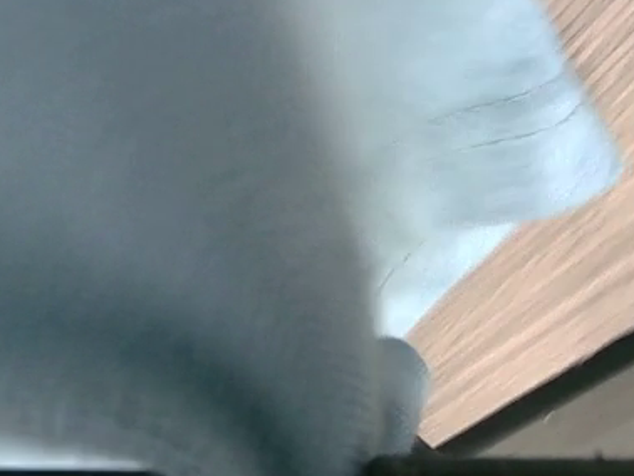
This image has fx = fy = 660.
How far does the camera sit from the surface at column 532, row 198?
13.1 cm
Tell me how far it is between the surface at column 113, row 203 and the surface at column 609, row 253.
11.1 cm
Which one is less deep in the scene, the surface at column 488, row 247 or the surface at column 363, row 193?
The surface at column 363, row 193
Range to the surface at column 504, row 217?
13.5 cm
